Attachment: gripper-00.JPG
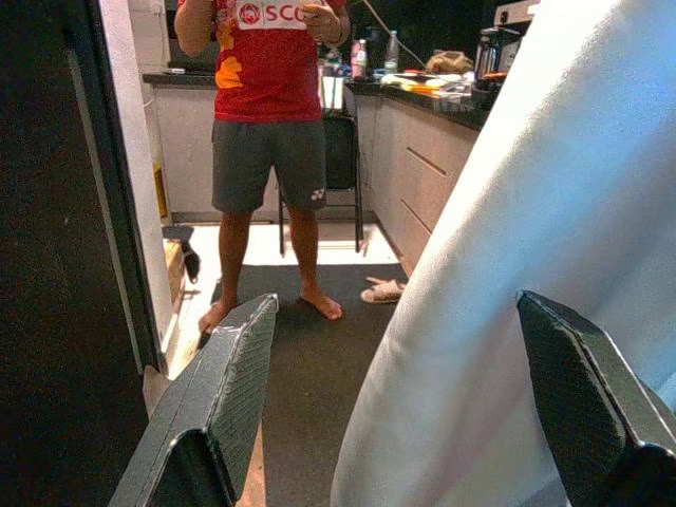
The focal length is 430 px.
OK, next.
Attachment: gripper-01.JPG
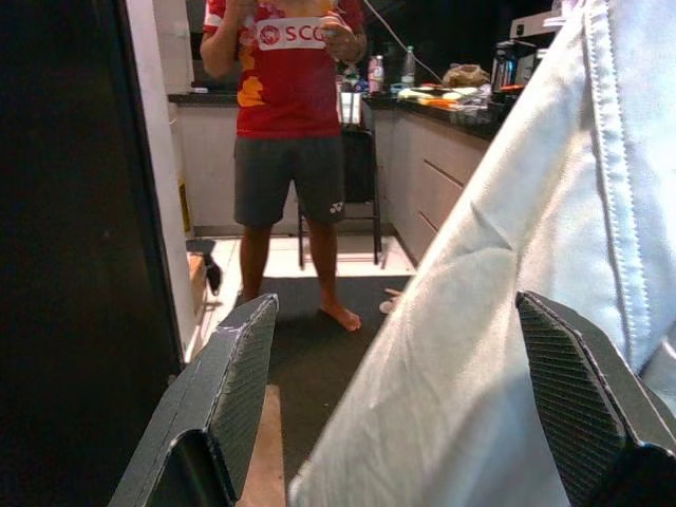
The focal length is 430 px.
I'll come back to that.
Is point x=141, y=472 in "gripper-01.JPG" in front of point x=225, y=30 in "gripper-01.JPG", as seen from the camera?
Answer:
yep
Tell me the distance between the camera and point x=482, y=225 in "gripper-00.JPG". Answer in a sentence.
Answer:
The photo places point x=482, y=225 in "gripper-00.JPG" at a depth of 0.109 m.
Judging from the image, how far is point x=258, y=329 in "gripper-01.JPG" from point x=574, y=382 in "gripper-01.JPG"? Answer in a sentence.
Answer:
Point x=574, y=382 in "gripper-01.JPG" lies at a distance from point x=258, y=329 in "gripper-01.JPG" of about 0.065 m.
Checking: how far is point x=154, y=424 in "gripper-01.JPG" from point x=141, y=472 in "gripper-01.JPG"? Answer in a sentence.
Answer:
The real-world distance between point x=154, y=424 in "gripper-01.JPG" and point x=141, y=472 in "gripper-01.JPG" is approximately 0.009 m.
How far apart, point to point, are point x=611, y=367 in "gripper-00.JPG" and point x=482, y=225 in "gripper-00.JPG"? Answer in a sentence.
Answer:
In the real scene, point x=611, y=367 in "gripper-00.JPG" and point x=482, y=225 in "gripper-00.JPG" are separated by 0.044 m, point to point.
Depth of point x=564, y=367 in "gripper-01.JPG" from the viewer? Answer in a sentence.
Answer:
In camera coordinates, point x=564, y=367 in "gripper-01.JPG" has a depth of 0.087 m.
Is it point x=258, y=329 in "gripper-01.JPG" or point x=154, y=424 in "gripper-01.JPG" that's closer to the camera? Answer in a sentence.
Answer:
The nearer to the camera, of point x=258, y=329 in "gripper-01.JPG" and point x=154, y=424 in "gripper-01.JPG", is point x=154, y=424 in "gripper-01.JPG".
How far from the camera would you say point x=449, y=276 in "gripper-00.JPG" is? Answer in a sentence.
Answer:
Relative to the camera, point x=449, y=276 in "gripper-00.JPG" sits at a depth of 0.115 m.
